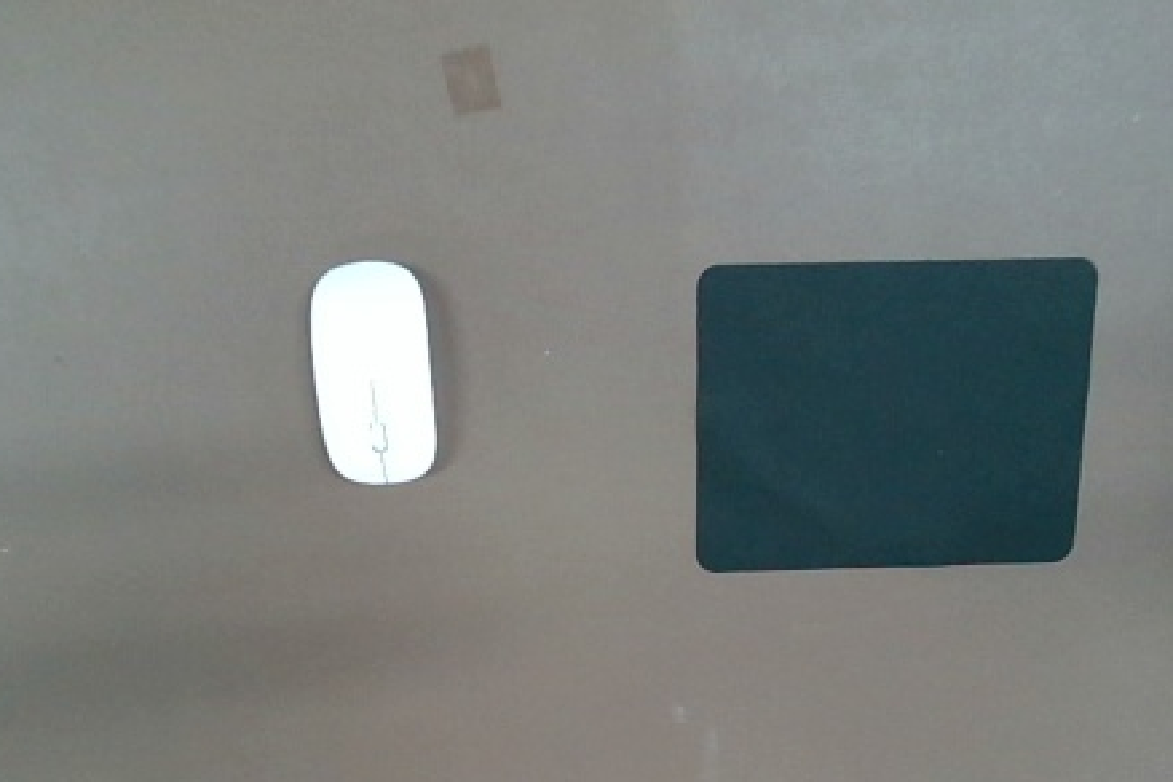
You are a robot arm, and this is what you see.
Please tell me how long the mouse is. Round it.

4 inches

Is the breadth of the mouse smaller than 5 inches?

yes

What distance is the mouse from the camera at? Round it.

21 inches

